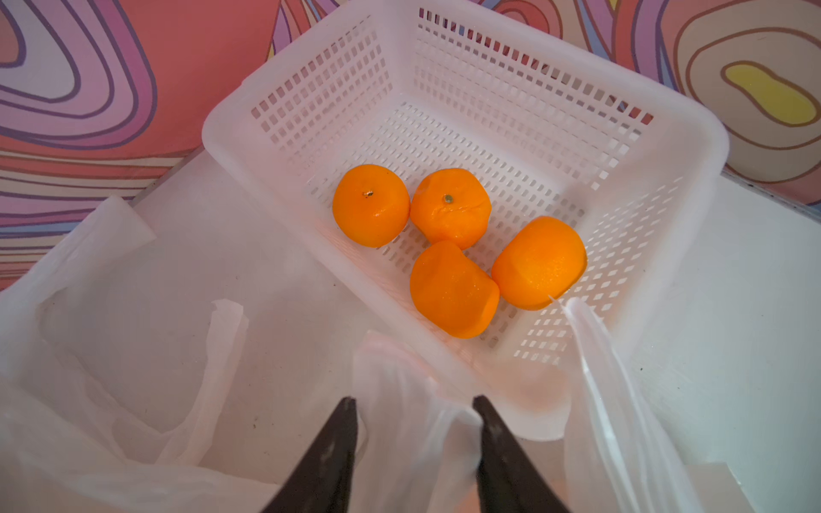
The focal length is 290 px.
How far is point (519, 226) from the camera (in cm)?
30.0
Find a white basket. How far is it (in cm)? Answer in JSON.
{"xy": [417, 88], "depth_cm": 37.2}
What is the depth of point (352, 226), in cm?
26.9
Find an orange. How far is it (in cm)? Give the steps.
Location: (454, 293)
Edge pixels: (417, 258), (487, 325)
Span in pixels = √((487 - 417)² + (325 - 258)²) = 97 px
Physical span ≈ 7.1 cm
Depth = focal length × physical span / span in pixels = 290 × 7.1 / 97 = 21.2 cm
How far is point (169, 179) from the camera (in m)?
0.368
